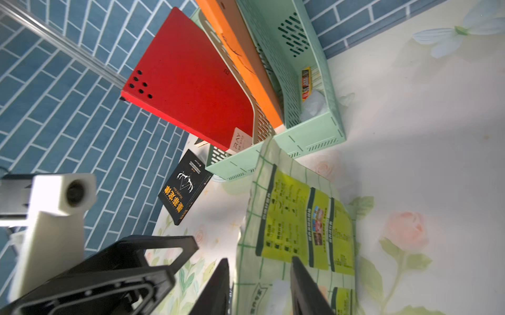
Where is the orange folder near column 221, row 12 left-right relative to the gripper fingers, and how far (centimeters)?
Left: 4.0 cm.

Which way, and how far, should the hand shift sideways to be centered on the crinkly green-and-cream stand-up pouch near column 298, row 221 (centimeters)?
Right: 4.2 cm.

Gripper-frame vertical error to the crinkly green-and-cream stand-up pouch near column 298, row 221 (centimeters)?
Down: 3.8 cm.

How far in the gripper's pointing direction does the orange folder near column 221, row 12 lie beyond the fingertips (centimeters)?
19.2 cm.

